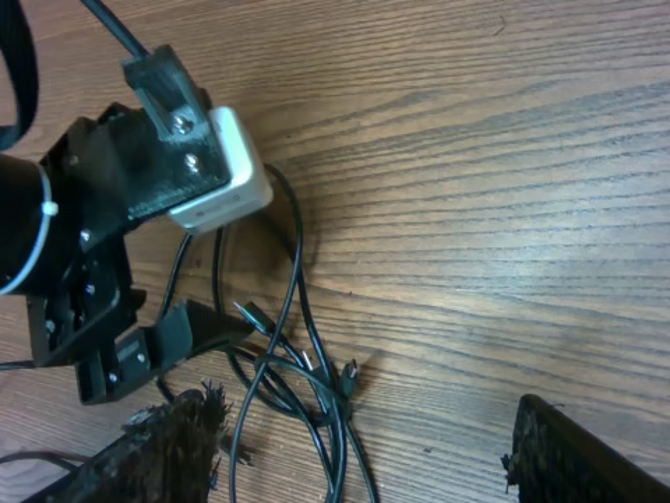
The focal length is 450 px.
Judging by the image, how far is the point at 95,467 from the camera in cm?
6.5

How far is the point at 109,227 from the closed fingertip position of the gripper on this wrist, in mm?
149

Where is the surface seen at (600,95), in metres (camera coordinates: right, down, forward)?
(0.141, -0.082, 0.227)

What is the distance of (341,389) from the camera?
276 mm

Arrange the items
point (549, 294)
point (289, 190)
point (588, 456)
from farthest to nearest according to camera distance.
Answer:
point (289, 190)
point (549, 294)
point (588, 456)

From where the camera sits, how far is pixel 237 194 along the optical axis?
0.194 metres

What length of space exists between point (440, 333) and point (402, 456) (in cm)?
7.5

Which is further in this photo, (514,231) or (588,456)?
(514,231)

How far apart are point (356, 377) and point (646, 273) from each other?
0.550ft

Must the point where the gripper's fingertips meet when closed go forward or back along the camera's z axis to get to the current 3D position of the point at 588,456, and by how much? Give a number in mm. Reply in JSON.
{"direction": "back", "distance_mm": 31}

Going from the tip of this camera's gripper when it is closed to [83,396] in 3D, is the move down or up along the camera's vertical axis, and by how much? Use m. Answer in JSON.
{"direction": "down", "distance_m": 0.035}

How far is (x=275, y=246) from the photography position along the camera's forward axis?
0.311 metres

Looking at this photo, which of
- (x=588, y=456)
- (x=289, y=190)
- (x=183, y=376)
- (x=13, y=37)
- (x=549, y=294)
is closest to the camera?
(x=588, y=456)

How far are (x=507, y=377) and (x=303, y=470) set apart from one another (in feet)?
0.463

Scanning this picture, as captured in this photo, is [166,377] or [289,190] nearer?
[289,190]

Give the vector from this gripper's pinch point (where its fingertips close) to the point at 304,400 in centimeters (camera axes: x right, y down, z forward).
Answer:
(-2.6, 6.0, 19.6)

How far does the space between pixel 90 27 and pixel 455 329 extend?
41.7cm

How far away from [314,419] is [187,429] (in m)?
0.213

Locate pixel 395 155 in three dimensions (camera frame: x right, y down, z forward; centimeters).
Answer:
(3.8, -5.9, 27.7)

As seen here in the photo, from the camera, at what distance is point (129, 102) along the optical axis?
390 millimetres

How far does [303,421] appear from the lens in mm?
286

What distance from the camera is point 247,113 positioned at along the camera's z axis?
0.332 metres

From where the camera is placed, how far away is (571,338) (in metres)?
0.224

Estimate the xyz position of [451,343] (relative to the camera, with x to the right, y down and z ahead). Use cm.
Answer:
(6.6, 5.2, 25.2)

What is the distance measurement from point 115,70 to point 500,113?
330 mm

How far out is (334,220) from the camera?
0.293m
